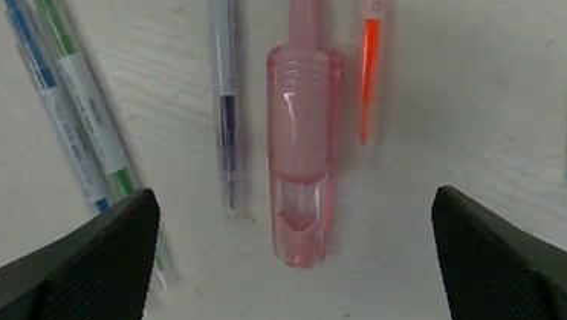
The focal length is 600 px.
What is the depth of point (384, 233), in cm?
23.0
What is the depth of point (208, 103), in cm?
23.0
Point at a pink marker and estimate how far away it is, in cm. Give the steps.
Position in the image: (304, 140)
Endpoints: (268, 112), (340, 112)
Apparent size = 340 - 268 = 72 px
Real size: about 2.6 cm
Distance = focal length * real size / apparent size = 600 * 2.6 / 72 = 21.7 cm
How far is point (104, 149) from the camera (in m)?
0.24
